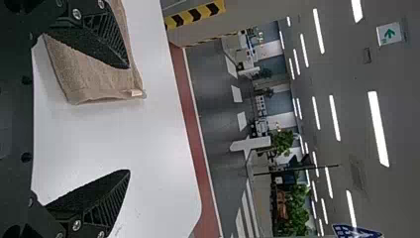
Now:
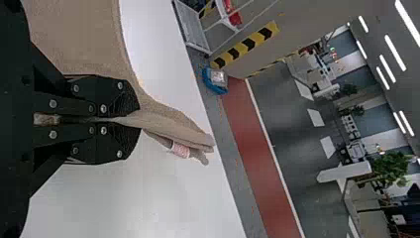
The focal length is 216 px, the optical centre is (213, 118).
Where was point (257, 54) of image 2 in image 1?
[200, 26]
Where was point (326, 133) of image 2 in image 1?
[242, 109]
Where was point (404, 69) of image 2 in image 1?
[307, 66]
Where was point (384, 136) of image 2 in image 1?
[283, 116]
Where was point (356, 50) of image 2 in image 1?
[277, 39]
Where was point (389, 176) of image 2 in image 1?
[280, 148]
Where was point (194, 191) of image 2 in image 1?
[173, 159]
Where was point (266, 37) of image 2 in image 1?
[213, 13]
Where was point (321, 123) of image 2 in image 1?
[239, 99]
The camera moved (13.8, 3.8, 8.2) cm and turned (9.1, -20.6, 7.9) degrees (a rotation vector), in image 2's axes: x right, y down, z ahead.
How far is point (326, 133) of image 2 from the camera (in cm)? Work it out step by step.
Same point in image 1: (242, 109)
Lens distortion: small
Without the rotation = (242, 109) rotated by (-9.1, 20.6, -7.9) degrees = (330, 134)
Shift in x = 330 - 326 = 4 px, too small to triangulate
Estimated depth ≈ 694.2 cm
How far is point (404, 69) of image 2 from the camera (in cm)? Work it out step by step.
Same point in image 1: (307, 66)
Lens distortion: small
Without the rotation = (307, 66) rotated by (-9.1, 20.6, -7.9) degrees = (407, 72)
Shift in x = 407 - 404 = 3 px, too small to triangulate
Estimated depth ≈ 620.2 cm
